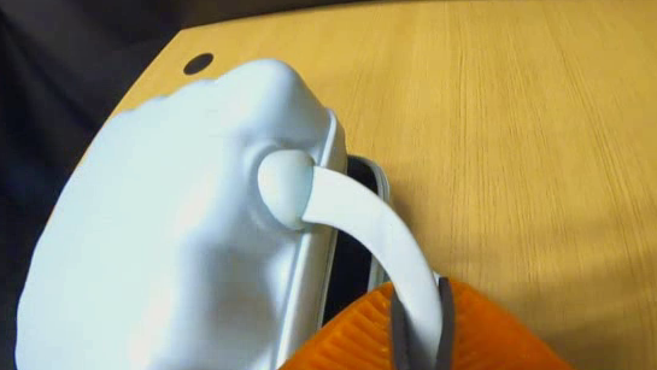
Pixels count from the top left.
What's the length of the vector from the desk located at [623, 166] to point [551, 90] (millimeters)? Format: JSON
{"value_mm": 127}

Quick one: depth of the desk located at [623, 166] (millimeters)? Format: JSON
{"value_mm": 267}

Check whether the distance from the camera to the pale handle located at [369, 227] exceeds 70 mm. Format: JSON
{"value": true}

